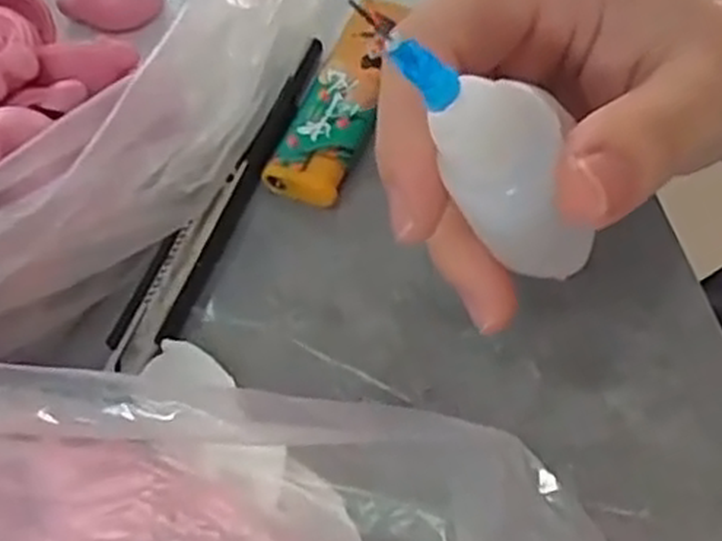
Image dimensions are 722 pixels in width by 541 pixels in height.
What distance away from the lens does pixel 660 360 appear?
0.229m

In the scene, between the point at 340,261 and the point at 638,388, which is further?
the point at 340,261

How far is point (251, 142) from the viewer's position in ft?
0.858

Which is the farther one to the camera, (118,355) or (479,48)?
(118,355)

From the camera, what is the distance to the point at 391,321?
0.240m

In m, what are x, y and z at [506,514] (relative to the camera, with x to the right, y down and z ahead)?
(0.027, 0.046, 0.162)

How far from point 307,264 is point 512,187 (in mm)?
100

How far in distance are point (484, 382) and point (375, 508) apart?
0.157ft

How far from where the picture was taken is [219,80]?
254 millimetres

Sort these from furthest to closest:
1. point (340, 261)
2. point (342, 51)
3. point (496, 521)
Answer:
1. point (342, 51)
2. point (340, 261)
3. point (496, 521)

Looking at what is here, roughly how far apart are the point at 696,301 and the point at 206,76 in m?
0.151

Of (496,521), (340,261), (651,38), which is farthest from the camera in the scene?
(340,261)

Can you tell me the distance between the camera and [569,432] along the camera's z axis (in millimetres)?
220

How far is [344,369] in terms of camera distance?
0.233 m

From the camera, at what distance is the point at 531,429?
22.1 cm

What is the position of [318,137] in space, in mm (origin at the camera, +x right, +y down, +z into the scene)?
(-13, -40, 263)

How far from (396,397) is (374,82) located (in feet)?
0.338

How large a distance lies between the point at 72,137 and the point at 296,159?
67mm

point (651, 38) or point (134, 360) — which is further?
point (134, 360)

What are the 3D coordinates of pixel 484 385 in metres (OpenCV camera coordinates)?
(0.033, 0.031, 0.229)

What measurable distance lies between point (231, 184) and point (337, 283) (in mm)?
44

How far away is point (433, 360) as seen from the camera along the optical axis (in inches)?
9.18

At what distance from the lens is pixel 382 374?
23.1 cm
